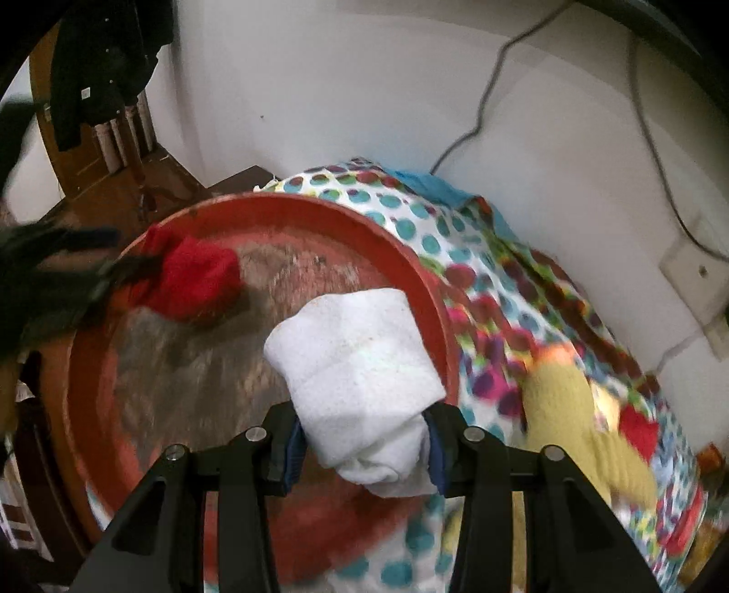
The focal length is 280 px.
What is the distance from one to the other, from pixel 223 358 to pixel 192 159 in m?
1.394

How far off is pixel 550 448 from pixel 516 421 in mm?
156

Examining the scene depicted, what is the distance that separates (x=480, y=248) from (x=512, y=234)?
5.3 centimetres

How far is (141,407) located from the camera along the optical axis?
0.164m

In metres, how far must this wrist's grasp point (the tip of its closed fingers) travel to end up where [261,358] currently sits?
0.110

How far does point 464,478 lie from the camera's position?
0.208 feet

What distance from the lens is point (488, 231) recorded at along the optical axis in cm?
30.3

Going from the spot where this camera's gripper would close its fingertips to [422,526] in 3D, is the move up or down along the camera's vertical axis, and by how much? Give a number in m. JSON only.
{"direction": "down", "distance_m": 0.104}

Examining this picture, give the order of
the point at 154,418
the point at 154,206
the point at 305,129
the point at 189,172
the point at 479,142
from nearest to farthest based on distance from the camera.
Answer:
the point at 154,418, the point at 479,142, the point at 305,129, the point at 154,206, the point at 189,172

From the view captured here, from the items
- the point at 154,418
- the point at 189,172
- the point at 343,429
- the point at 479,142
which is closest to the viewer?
the point at 343,429

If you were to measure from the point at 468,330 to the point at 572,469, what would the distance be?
18.0cm

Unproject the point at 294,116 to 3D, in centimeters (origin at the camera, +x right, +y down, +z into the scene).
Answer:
(-13.6, -37.2, 44.0)

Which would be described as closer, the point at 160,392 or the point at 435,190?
the point at 160,392

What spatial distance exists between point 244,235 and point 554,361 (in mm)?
317

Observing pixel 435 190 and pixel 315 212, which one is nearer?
pixel 315 212

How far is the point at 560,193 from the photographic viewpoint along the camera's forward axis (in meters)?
0.227

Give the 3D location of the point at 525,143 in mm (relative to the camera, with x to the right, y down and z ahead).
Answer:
(171, -174, 223)

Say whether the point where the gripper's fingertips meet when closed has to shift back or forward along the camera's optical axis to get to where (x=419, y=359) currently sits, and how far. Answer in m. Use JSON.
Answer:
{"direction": "back", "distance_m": 0.026}

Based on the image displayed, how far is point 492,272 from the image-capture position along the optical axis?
27.1 centimetres

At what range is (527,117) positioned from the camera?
0.661ft

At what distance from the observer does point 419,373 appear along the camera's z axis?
9.8 centimetres

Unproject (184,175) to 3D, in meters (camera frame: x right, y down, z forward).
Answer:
(-1.076, -0.794, 1.289)

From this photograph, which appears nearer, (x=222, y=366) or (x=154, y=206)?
(x=222, y=366)

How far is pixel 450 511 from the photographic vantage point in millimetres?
148

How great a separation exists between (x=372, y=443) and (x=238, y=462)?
44 millimetres

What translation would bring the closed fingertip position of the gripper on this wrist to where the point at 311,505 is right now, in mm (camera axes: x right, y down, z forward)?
(-36, 93, 20)

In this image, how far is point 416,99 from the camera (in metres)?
0.275
